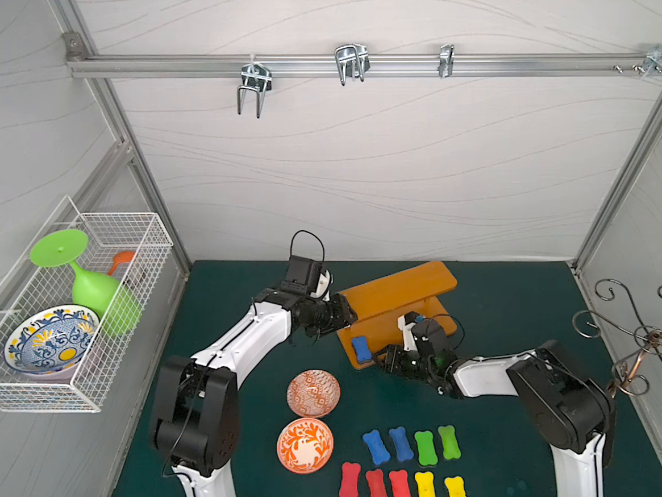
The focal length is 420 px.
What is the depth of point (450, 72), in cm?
79.6
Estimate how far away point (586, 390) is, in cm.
56.5
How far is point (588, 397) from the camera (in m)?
0.56
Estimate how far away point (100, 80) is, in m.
0.84
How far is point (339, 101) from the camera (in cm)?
91.2
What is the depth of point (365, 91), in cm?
88.8
